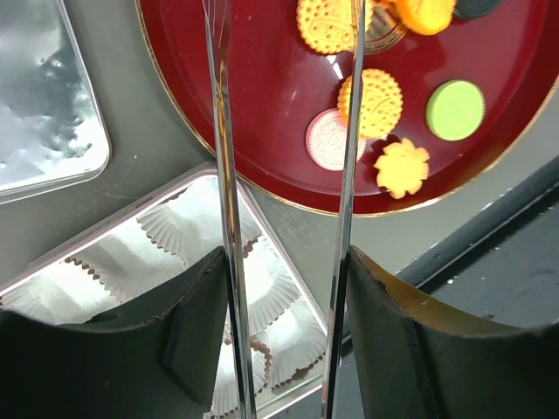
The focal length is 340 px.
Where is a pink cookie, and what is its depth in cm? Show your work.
Location: (327, 131)
Endpoints: (326, 111), (326, 168)
Span in pixels = 168 - 111 = 57 px
Actual span ≈ 4.2 cm
Distance from the camera = focal length × actual span / span in pixels = 340 × 4.2 / 57 = 25.1 cm
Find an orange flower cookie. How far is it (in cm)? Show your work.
Location: (403, 166)
Endpoints: (389, 191), (414, 147)
Span in pixels = √((414 - 389)² + (191 - 147)²) = 51 px
Actual span ≈ 3.7 cm
Distance from the camera = focal length × actual span / span in pixels = 340 × 3.7 / 51 = 24.7 cm
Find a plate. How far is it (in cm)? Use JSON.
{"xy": [282, 83], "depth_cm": 24.1}
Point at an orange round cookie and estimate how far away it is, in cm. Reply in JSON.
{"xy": [381, 102], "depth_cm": 24.1}
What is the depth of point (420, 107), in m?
0.260
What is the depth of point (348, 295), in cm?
13.7
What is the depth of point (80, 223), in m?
0.250
